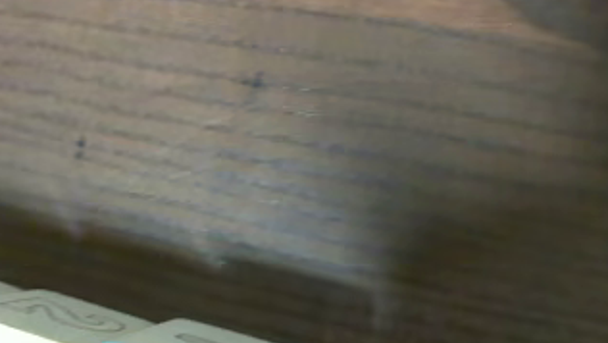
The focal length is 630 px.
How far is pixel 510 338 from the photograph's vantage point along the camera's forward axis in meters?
0.111

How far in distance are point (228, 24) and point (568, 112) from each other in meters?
0.067

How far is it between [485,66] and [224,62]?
0.166ft

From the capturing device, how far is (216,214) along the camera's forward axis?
0.406 feet

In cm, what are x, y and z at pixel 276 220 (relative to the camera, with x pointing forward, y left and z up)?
(12.1, 0.5, -1.0)

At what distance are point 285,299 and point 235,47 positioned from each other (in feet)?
0.165

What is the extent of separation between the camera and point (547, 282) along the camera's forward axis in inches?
4.36

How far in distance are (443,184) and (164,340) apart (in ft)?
0.187

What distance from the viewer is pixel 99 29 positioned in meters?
0.133

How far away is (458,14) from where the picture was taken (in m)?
0.120

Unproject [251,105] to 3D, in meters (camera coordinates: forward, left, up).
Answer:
(0.125, 0.010, 0.013)

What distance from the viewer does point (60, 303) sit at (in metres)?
0.118

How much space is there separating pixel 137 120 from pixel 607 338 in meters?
0.099

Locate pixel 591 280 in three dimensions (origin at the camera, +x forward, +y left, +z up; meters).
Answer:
(0.109, -0.052, -0.020)

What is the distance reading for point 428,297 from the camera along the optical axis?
0.114 m

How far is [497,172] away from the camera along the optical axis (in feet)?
0.376

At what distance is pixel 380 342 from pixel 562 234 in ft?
0.128

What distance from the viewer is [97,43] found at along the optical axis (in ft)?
0.436
